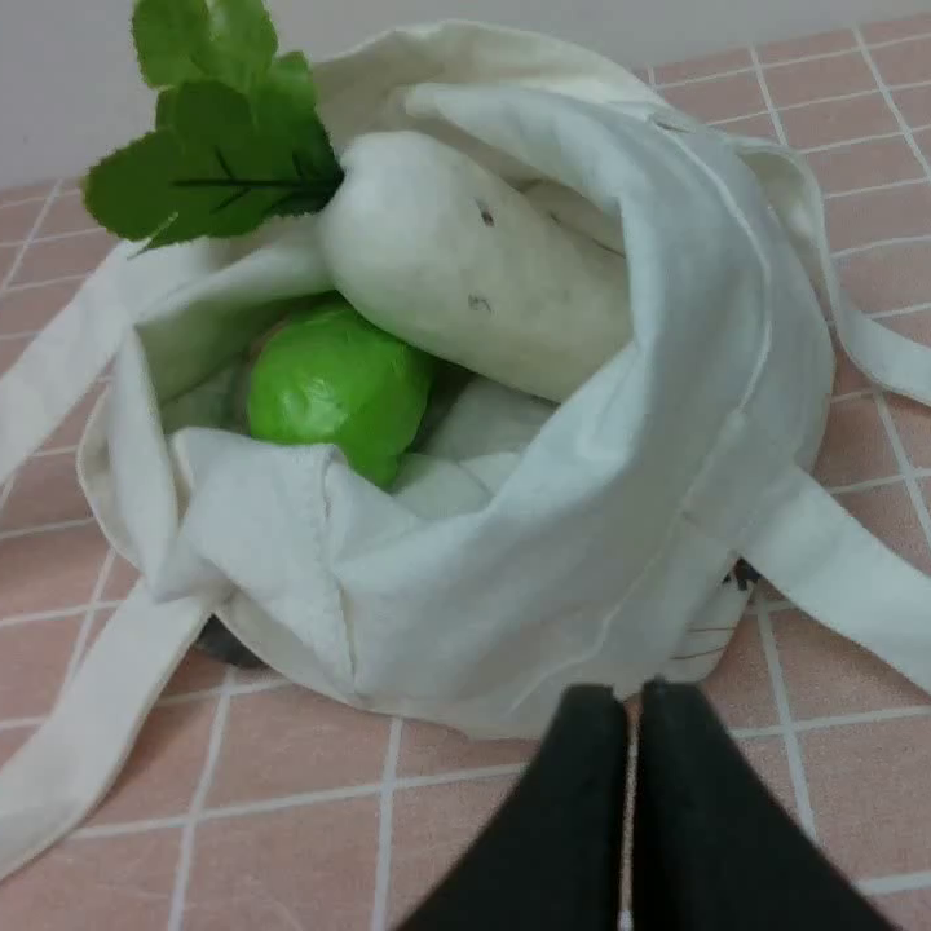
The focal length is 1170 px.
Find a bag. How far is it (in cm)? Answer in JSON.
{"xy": [576, 545], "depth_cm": 22.9}
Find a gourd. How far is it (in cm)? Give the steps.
Position in the image: (338, 385)
Edges: (257, 353), (423, 417)
Apparent span = sqrt((423 - 257)**2 + (417 - 353)**2) = 178 px
Physical span ~ 4.8 cm
Depth = focal length * physical span / apparent span = 1170 * 4.8 / 178 = 31.6 cm
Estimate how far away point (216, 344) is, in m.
0.32
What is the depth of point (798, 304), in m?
0.29
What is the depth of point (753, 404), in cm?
26.6
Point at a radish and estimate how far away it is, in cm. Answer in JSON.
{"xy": [473, 264], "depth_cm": 30.5}
